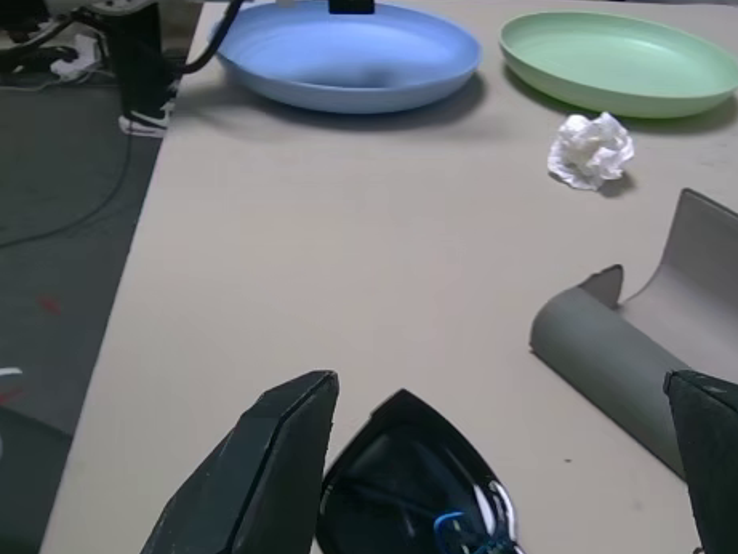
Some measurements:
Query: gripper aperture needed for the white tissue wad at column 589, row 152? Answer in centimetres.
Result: 4 cm.
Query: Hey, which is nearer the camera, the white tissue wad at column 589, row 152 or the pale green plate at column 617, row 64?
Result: The white tissue wad.
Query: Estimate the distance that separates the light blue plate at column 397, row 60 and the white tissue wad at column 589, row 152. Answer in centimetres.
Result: 20 cm.
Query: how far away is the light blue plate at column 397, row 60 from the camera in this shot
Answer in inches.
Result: 19 in.
